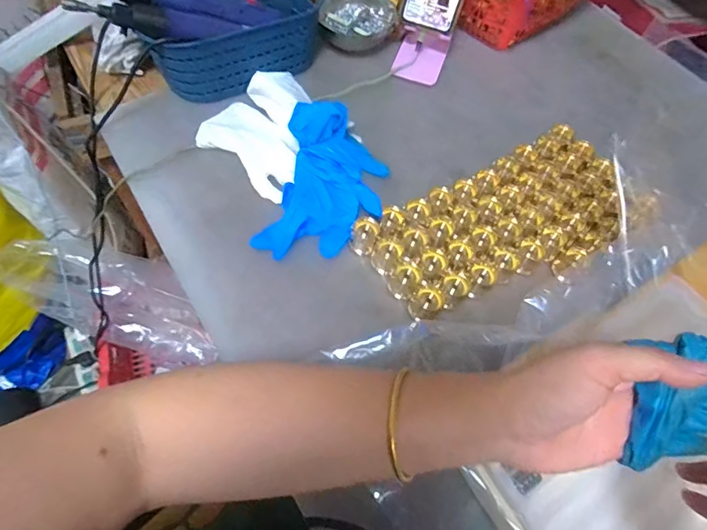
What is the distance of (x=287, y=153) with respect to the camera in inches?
20.87

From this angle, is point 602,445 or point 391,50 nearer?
point 602,445

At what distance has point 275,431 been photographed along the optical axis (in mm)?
260

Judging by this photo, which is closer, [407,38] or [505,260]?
[505,260]

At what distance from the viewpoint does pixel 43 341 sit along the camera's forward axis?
94.3cm

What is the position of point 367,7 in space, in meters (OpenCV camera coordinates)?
(0.020, -0.367, 0.638)

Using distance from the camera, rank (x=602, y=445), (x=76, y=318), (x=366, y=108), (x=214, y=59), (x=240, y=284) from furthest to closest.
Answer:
(x=76, y=318)
(x=366, y=108)
(x=214, y=59)
(x=240, y=284)
(x=602, y=445)

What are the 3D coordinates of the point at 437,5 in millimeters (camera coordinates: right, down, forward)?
(111, -342, 593)

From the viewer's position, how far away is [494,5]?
2.028ft

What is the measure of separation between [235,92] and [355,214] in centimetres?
23.5

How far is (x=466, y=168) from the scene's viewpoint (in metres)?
0.60

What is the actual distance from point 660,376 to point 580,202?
0.32 meters

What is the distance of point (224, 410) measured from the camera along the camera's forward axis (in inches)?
9.97

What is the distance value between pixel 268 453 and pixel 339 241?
0.26 meters

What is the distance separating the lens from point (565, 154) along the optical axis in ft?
1.82

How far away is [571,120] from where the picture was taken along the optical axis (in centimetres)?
65.3

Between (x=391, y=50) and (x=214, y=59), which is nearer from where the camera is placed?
(x=214, y=59)

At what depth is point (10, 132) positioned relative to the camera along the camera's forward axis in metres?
0.64

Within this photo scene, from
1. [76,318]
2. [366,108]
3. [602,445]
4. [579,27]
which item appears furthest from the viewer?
[76,318]

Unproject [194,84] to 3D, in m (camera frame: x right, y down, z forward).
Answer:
(-0.192, -0.218, 0.545)

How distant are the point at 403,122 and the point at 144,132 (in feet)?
1.07

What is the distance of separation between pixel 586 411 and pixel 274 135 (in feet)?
1.39

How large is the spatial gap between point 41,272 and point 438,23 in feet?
2.72
